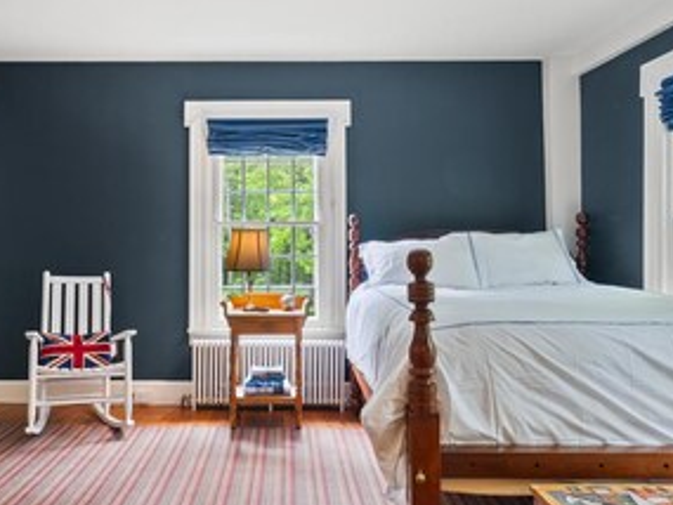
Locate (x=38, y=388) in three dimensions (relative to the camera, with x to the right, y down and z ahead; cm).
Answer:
(-187, 85, 405)

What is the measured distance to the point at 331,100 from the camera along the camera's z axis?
15.8 feet

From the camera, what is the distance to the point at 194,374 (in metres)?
4.55

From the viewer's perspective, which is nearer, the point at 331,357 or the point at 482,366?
the point at 482,366

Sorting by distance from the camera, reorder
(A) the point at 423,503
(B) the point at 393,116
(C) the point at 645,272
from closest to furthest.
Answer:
(A) the point at 423,503 → (C) the point at 645,272 → (B) the point at 393,116

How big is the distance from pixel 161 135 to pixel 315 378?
2.03m

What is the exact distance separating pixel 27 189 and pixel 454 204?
3.06m

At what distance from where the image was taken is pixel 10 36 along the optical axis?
13.4 feet

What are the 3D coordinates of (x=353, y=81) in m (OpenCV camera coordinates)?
(0.10, -1.22, 4.84)

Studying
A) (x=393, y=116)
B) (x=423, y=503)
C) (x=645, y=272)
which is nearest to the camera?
(x=423, y=503)

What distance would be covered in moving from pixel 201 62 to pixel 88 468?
285 cm

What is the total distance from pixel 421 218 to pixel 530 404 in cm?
281

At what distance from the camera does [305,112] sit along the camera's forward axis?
4.78 meters

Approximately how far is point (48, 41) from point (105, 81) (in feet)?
1.77

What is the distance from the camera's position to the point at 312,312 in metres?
4.88

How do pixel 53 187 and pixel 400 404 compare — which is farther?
pixel 53 187

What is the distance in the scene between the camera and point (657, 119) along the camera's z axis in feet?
13.2

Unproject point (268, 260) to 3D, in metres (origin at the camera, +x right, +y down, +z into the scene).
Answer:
(-0.45, 0.05, 4.21)

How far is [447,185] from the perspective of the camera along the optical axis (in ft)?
16.1

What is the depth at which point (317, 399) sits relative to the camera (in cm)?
461

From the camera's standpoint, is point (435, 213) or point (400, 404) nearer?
point (400, 404)

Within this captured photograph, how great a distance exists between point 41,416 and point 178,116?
2.22 metres

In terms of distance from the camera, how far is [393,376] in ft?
7.37
